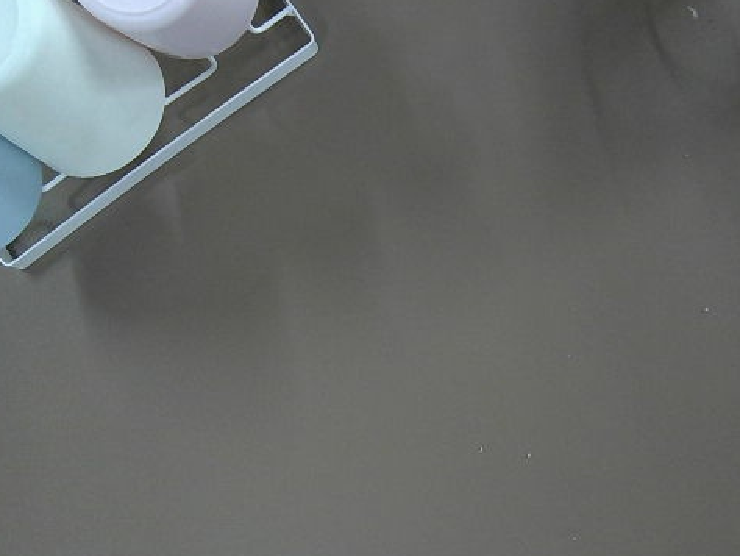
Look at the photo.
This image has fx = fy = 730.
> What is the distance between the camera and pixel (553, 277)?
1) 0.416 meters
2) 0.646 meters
1
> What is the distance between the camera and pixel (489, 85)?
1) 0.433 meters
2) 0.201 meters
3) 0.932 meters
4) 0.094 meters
1
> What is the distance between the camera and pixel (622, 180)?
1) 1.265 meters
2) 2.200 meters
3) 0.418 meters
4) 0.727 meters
3
